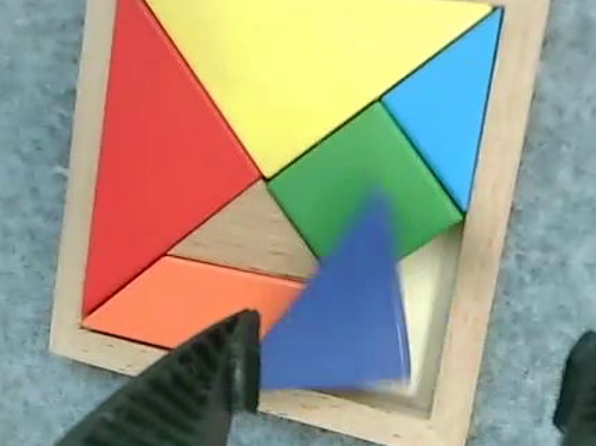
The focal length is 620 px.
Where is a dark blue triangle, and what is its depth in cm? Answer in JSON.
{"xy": [344, 310], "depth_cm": 15.9}
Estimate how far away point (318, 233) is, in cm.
15.9
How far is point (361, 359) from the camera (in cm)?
15.9
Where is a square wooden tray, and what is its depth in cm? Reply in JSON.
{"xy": [495, 213], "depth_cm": 14.9}
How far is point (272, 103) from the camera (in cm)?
16.1
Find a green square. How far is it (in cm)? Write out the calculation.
Location: (356, 176)
Endpoints: (306, 241), (420, 159)
Size in pixels = sqrt((420 - 306)**2 + (241 - 159)**2) = 140 px
Actual size ~ 3.5 cm
Depth = focal length * actual size / size in pixels = 620 * 3.5 / 140 = 15.5 cm
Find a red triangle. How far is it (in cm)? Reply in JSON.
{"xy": [165, 157], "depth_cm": 17.0}
